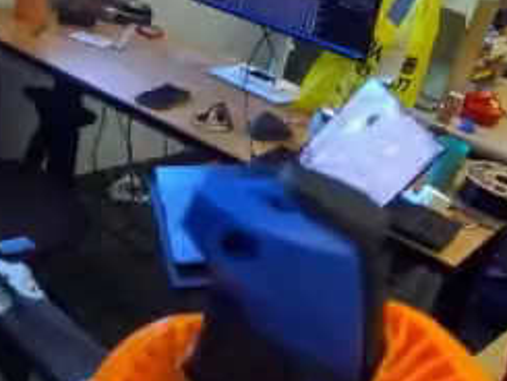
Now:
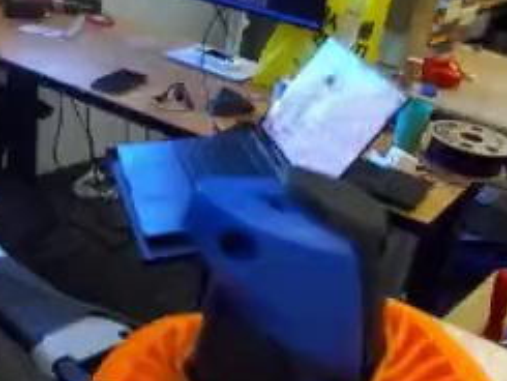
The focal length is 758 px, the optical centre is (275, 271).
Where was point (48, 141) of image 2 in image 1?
[88, 145]
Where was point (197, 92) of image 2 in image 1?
[238, 112]
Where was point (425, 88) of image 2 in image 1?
[463, 123]
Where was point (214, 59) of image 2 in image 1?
[257, 79]
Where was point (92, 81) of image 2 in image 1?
[136, 95]
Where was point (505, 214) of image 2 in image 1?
out of view
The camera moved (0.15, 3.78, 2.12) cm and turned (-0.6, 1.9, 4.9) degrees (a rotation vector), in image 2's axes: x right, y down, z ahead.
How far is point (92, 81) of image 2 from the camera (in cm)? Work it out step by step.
In image 1: (136, 95)
Lens distortion: small
Without the rotation = (136, 95) rotated by (0.6, -1.9, -4.9) degrees = (94, 99)
Shift in y = 99 - 81 = 18 px
Pixels from centre = 99 - 271 = -172 px
Depth = (focal length * move down - pixels from centre * move ahead) / shift = (758 * 3.78 - (-172) * 2.12) / 18 = (2865.24 - (-364.64)) / 18 = 3229.88 / 18 = 179.4 cm
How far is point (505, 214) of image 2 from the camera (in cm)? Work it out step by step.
In image 1: out of view, so can't triangulate
Estimated depth ~ 272.0 cm
